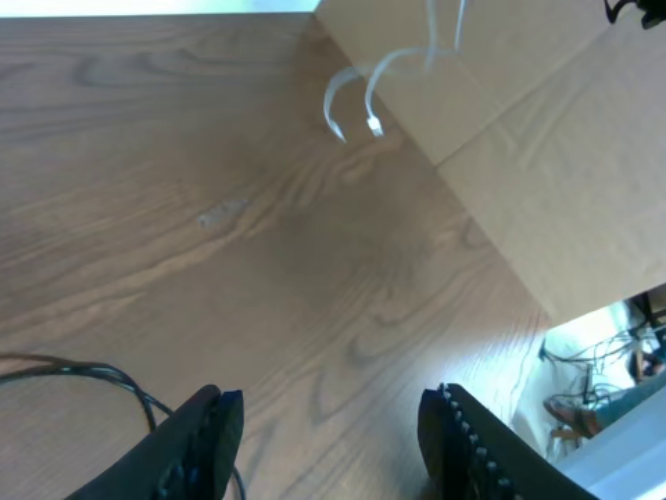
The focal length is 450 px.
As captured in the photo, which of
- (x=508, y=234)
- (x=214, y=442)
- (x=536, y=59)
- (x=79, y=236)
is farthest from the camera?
(x=508, y=234)

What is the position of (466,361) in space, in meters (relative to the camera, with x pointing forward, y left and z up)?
(0.692, -0.206, -0.172)

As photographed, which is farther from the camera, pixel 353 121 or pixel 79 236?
pixel 353 121

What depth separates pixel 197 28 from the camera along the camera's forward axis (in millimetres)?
686

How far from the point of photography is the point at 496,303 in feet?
2.70

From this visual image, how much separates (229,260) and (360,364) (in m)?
0.21

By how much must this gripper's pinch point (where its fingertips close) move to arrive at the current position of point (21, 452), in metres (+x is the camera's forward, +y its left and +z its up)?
(0.240, 0.233, -0.118)

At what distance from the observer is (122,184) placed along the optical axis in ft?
1.61

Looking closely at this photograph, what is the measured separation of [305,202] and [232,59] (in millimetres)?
264

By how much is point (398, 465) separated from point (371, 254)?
0.29m

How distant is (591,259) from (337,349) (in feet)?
1.83

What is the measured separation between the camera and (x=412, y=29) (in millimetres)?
830

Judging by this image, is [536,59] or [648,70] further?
[536,59]

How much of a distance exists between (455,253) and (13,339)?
0.67 meters

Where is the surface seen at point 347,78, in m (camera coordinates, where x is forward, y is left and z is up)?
(0.886, -0.029, 0.337)

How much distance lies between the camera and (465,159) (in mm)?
880

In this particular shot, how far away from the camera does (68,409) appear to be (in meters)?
0.36

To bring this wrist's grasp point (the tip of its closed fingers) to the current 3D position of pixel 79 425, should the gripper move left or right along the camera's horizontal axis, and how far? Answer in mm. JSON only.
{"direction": "left", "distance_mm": 205}

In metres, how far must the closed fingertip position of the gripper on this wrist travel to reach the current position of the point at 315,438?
0.42

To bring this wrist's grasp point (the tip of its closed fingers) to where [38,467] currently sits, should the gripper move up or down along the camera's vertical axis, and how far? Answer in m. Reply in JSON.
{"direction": "down", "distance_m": 0.130}

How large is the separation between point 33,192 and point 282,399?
0.32 m

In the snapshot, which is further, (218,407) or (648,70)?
(648,70)

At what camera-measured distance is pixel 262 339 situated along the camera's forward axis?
50.2 cm

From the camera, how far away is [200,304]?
1.566ft

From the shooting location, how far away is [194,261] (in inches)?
19.54

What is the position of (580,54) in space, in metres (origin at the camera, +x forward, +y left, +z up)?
(0.706, -0.391, 0.308)

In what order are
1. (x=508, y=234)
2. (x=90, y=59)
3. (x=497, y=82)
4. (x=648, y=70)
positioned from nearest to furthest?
(x=90, y=59), (x=648, y=70), (x=497, y=82), (x=508, y=234)
